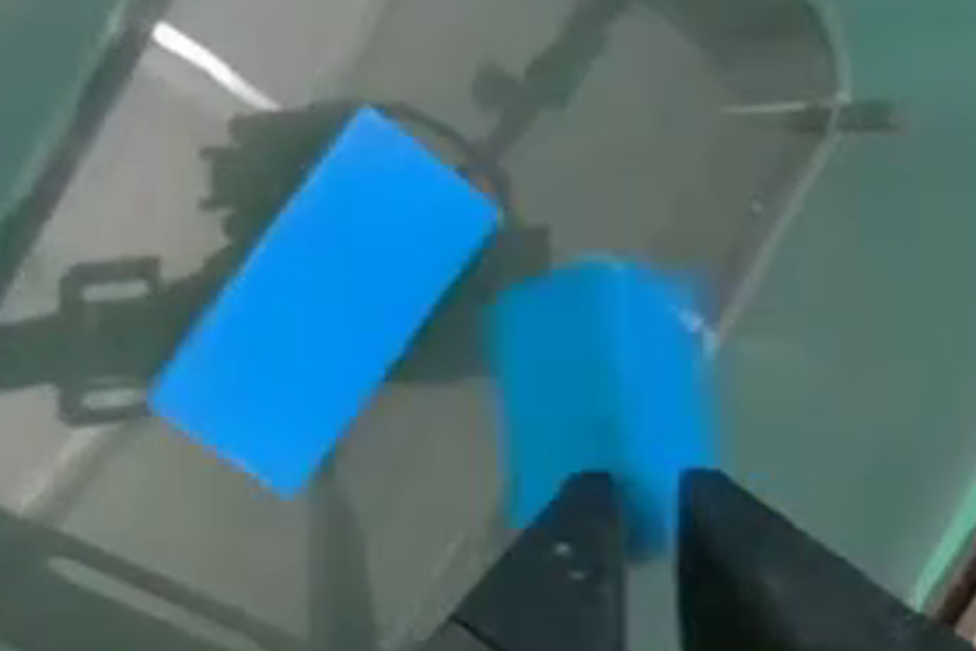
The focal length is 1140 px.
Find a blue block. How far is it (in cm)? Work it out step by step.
Position in the image: (302, 334)
Endpoints: (216, 449), (435, 158)
Size in the image = √((435 − 216)² + (449 − 158)²) = 364 px
Actual size ≈ 5.9 cm
Depth = focal length × actual size / size in the image = 1140 × 5.9 / 364 = 18.5 cm
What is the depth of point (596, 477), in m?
0.099
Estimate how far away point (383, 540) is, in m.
0.211
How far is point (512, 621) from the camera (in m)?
0.072
